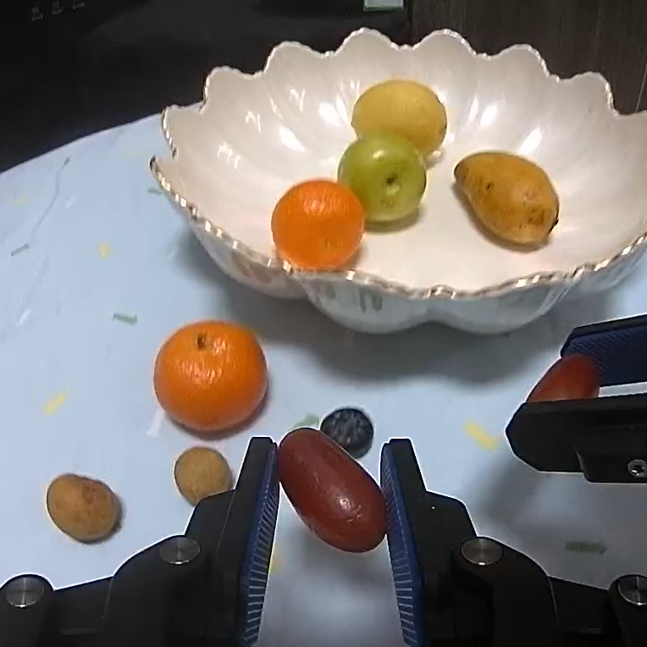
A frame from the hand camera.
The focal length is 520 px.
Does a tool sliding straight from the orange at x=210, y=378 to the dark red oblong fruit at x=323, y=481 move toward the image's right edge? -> yes
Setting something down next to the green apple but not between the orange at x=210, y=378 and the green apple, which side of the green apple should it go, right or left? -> right
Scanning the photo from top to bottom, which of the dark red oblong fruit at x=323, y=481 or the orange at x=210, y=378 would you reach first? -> the orange
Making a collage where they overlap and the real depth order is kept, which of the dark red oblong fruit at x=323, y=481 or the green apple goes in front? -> the dark red oblong fruit
